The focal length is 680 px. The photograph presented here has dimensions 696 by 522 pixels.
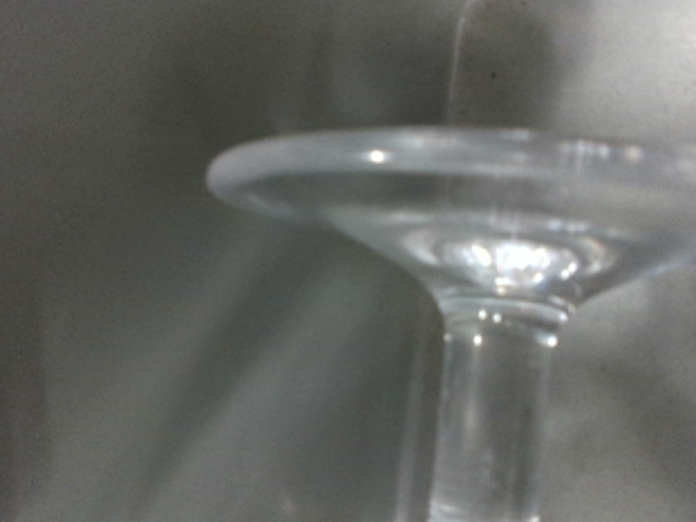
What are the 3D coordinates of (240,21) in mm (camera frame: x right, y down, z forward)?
(-14, -31, 89)

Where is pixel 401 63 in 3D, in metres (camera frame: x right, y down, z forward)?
(0.009, -0.032, 0.112)

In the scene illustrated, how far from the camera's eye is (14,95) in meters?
0.072

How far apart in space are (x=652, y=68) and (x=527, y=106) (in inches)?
0.79

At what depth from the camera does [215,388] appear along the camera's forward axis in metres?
0.095

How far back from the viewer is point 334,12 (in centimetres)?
10.0

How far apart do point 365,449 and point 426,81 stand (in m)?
0.064

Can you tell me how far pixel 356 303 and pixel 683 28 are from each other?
0.064 metres

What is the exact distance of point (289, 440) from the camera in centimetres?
10.6

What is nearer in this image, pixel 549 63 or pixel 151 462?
pixel 151 462

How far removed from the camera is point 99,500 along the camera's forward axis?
0.278ft

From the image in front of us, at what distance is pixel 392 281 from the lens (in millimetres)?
119

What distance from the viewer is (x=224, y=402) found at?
0.316ft

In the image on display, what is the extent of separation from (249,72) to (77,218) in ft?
0.098

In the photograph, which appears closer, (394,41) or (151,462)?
(151,462)

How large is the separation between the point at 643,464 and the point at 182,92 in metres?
0.083

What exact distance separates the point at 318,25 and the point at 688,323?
6.8 cm

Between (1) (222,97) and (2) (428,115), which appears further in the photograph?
(2) (428,115)

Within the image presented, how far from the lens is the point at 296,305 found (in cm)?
10.3

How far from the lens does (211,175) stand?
8.9 cm

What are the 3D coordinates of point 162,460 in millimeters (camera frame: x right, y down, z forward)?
(-24, 26, 90)
